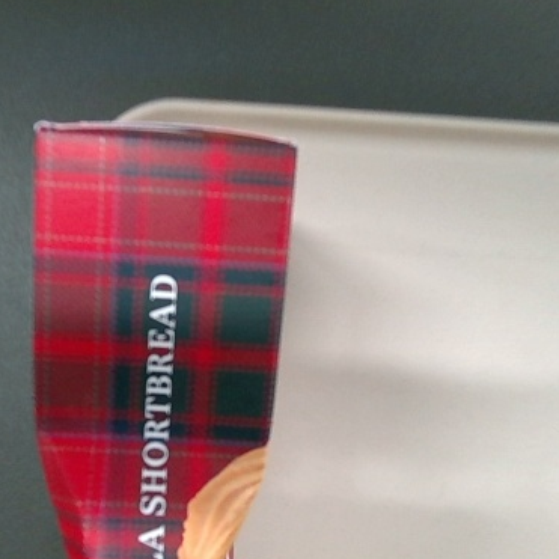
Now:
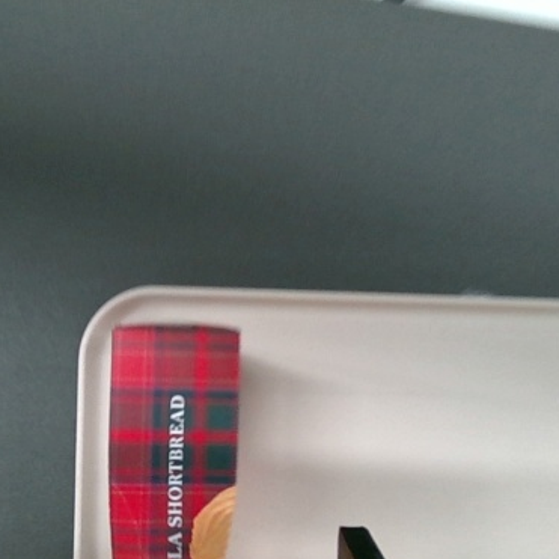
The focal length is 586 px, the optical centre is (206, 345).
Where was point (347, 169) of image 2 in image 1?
out of view
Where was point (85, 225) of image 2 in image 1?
[88, 16]
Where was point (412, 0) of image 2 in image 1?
out of view
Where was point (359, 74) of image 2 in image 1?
out of view
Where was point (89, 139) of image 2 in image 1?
out of view
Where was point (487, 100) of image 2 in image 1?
out of view
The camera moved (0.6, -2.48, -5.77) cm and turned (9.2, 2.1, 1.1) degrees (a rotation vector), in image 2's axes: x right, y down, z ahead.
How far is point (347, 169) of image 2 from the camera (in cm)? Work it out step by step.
Match in image 1: out of view, so can't triangulate
Depth ≈ 29.7 cm
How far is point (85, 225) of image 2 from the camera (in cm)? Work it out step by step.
Match in image 1: (88, 16)
Lens distortion: small
Corrected for the turn = (88, 16) rotated by (-9.2, -2.1, -1.1) degrees = (70, 131)
Parallax in y = 131 - 225 = -94 px
Pixels from centre = 131 - 345 = -214 px
Depth = (focal length × move down - pixels from centre × move ahead) / parallax = (586 × (-2.48) - (-214) × (-5.77)) / (-94) = (-1453.28 - 1234.78) / (-94) = -2688.06 / (-94) = 28.6 cm
